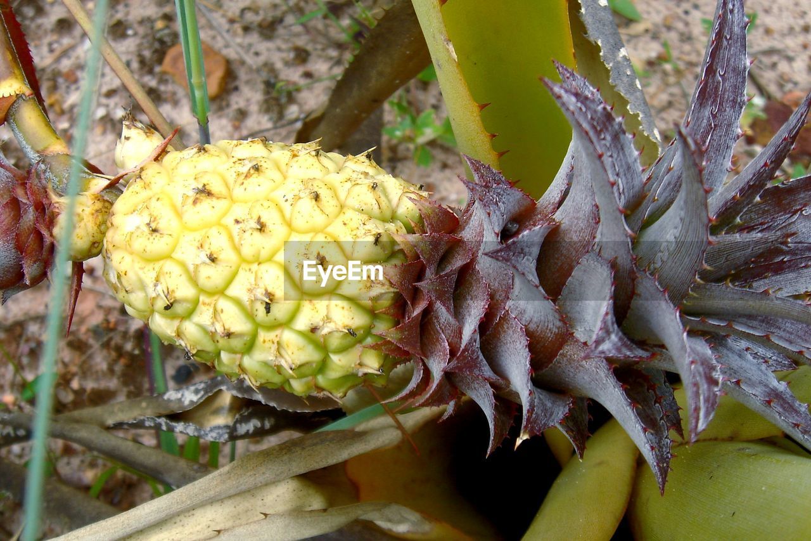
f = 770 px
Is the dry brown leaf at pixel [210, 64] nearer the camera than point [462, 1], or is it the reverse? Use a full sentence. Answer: Comparing how far the dry brown leaf at pixel [210, 64] and point [462, 1] are from the camera, the nearer is point [462, 1].
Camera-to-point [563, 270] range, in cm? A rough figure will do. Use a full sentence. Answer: The depth of point [563, 270] is 21 cm.
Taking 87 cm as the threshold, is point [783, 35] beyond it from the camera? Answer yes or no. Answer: no
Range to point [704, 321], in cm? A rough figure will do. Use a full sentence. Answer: From where the picture was taken, point [704, 321] is about 21 cm away.
